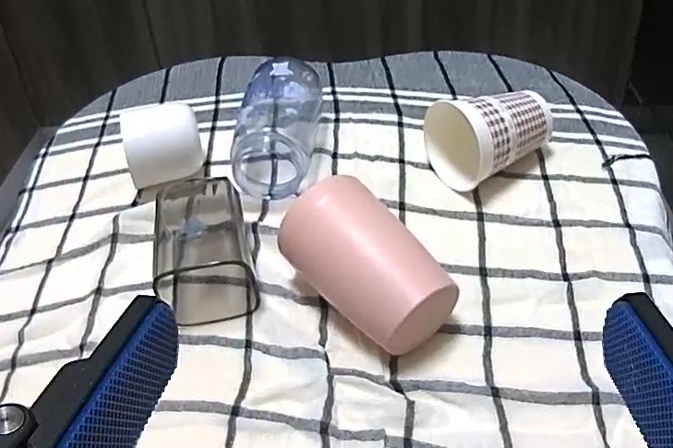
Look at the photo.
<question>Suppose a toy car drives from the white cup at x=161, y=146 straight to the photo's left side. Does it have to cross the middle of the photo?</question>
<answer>no</answer>
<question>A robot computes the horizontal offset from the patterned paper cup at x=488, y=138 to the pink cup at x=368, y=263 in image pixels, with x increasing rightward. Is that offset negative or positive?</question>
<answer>negative</answer>
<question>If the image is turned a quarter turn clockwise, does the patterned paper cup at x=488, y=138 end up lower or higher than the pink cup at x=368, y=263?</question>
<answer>lower</answer>
